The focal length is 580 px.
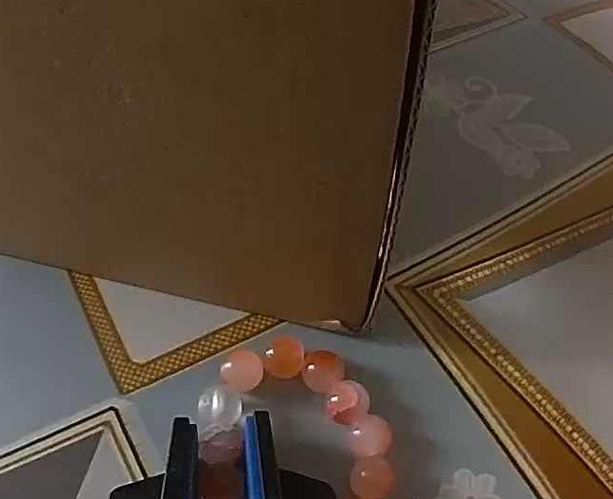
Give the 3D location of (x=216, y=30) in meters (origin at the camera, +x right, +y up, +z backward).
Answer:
(-0.012, 0.031, -0.076)

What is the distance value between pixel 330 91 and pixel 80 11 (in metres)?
0.039

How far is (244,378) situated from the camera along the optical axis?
13.1 centimetres

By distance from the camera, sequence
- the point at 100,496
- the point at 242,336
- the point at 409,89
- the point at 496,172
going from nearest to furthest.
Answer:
the point at 409,89 → the point at 100,496 → the point at 242,336 → the point at 496,172

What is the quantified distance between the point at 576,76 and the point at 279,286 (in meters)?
0.153

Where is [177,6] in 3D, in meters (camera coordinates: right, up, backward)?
(-0.017, 0.034, -0.074)

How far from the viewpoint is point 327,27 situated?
7.3 cm

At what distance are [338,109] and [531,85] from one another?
14.4cm

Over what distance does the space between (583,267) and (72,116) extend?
0.135 metres

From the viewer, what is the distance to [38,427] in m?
0.125

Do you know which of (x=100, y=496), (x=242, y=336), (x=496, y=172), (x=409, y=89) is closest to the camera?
(x=409, y=89)

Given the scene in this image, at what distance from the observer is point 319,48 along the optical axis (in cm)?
7.6

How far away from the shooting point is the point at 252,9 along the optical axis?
0.072m

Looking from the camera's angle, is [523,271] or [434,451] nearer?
[434,451]

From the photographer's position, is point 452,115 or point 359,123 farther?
point 452,115

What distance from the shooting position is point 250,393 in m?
0.132

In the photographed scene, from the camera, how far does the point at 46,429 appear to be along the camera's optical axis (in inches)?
4.93

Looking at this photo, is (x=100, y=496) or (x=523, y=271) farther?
(x=523, y=271)

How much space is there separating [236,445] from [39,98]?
0.082 m

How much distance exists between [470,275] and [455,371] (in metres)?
0.028

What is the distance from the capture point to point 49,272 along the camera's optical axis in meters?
0.152

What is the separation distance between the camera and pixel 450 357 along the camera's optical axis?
13.7 cm

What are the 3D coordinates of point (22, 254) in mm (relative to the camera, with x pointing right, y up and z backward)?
(-80, -1, -150)
